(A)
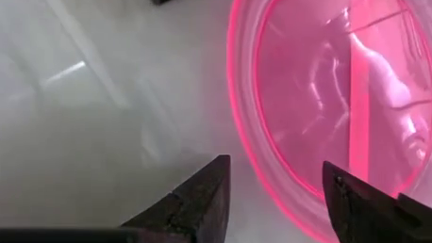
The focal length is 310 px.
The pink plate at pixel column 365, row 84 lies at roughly 0.143 m from the camera.
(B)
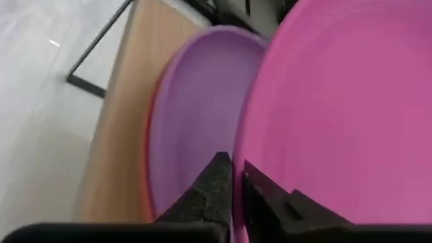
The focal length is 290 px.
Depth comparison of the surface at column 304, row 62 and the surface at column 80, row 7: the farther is the surface at column 80, row 7.
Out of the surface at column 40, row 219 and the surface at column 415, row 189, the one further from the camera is the surface at column 40, row 219.
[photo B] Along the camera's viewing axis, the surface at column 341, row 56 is 0.139 m out.
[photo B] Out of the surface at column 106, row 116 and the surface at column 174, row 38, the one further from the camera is the surface at column 174, row 38.
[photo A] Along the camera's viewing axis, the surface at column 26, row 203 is 0.092 m out.
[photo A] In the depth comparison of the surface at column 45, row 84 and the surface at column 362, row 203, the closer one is the surface at column 362, row 203.
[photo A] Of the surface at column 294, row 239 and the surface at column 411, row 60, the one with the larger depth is the surface at column 411, row 60.
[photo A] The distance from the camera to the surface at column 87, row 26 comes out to 0.100 m.
